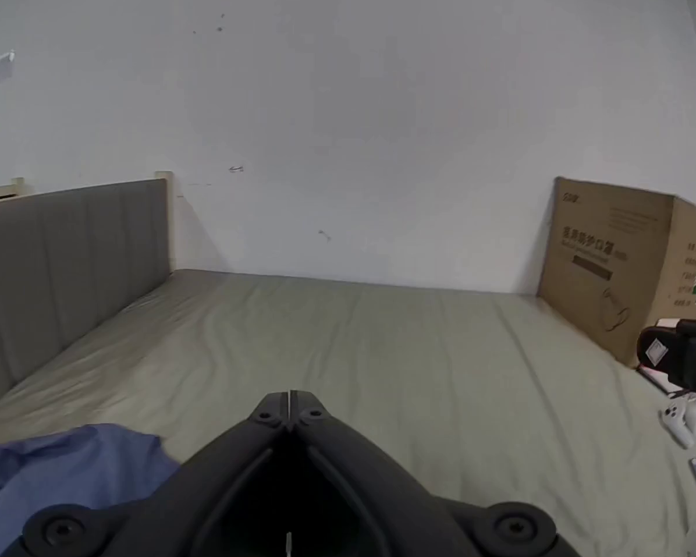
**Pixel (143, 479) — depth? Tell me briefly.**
Pixel (143, 479) lies at roughly 334 mm from the camera.

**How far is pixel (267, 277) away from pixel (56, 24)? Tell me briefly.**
Straight-line distance, pixel (267, 277) to pixel (56, 24): 1582 mm.

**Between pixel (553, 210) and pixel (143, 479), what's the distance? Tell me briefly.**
The direct distance between pixel (553, 210) and pixel (143, 479) works out to 1531 mm.

